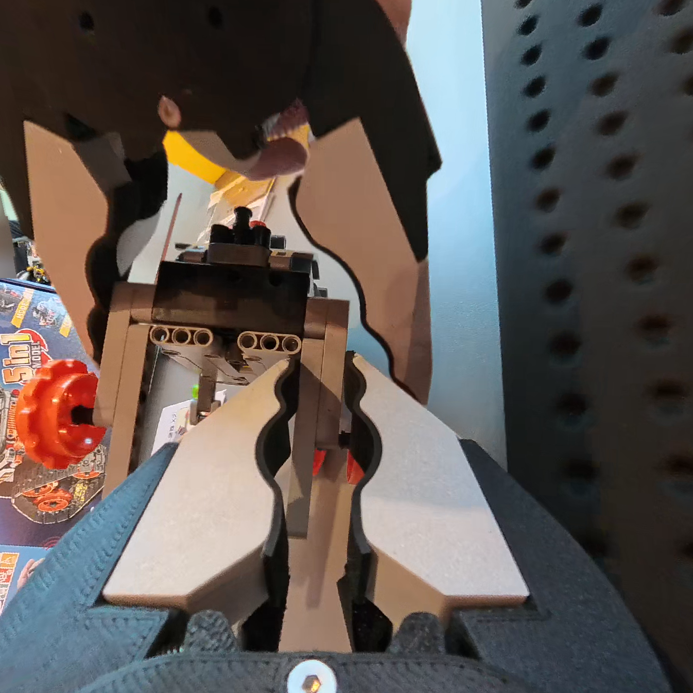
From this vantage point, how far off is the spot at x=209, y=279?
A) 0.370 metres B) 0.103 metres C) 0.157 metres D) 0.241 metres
C)

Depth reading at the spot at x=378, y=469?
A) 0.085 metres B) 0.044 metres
A)

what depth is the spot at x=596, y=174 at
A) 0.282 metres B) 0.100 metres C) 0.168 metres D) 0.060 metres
C)

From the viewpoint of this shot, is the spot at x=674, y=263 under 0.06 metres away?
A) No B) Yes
A)

